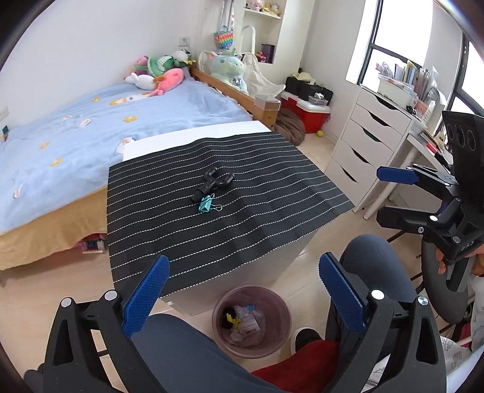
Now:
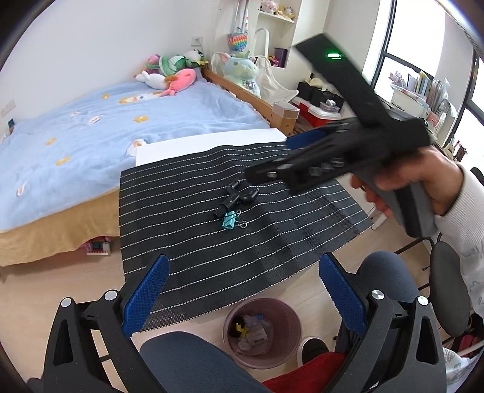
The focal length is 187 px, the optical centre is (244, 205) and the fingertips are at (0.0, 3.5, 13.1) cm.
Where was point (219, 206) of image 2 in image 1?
[196, 191]
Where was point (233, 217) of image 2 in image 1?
[208, 201]
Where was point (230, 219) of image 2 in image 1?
[205, 203]
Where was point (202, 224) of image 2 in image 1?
[180, 209]
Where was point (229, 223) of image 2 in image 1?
[205, 206]
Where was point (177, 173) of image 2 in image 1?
[160, 165]
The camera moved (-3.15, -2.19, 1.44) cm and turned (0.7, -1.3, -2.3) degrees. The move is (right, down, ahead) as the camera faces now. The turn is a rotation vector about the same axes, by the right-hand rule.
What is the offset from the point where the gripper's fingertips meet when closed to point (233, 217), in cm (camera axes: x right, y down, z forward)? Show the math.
In image 1: (208, 201)
Lens distortion: small
With the camera's turn undone = (208, 201) rotated by (-0.7, 1.3, 2.3) degrees = (213, 202)
Parallax in x = 213 - 233 = -20 px
Pixels from centre = 213 - 244 = -31 px
Depth = (focal length * move right - pixels from centre * move ahead) / parallax = (187 * (-3.15) - (-31) * 1.44) / (-20) = (-589.05 - (-44.64)) / (-20) = -544.41 / (-20) = 27.2 cm
Right of the camera = (x - centre x) * depth / focal length = (233 - 244) * 27.2 / 187 = -1.6 cm
Down from the camera = (y - centre y) * depth / focal length = (217 - 205) * 27.2 / 187 = 1.7 cm
From the fingertips = (right, down, depth) - fingertips = (-1.6, 1.7, 27.2) - (0.0, 3.5, 13.1) = (-1.6, -1.8, 14.1) cm
Would the fingertips close on that exact spot? no
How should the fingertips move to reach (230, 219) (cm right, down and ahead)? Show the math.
In image 1: (205, 203)
Lens distortion: small
With the camera's turn undone = (205, 203) rotated by (-0.7, 1.3, 2.3) degrees = (209, 204)
Parallax in x = 209 - 230 = -21 px
Pixels from centre = 209 - 244 = -35 px
Depth = (focal length * move right - pixels from centre * move ahead) / parallax = (187 * (-3.15) - (-35) * 1.44) / (-21) = (-589.05 - (-50.4)) / (-21) = -538.65 / (-21) = 25.6 cm
Right of the camera = (x - centre x) * depth / focal length = (230 - 244) * 25.6 / 187 = -1.9 cm
Down from the camera = (y - centre y) * depth / focal length = (219 - 205) * 25.6 / 187 = 1.9 cm
From the fingertips = (right, down, depth) - fingertips = (-1.9, 1.9, 25.6) - (0.0, 3.5, 13.1) = (-1.9, -1.6, 12.5) cm
Would the fingertips close on that exact spot? no
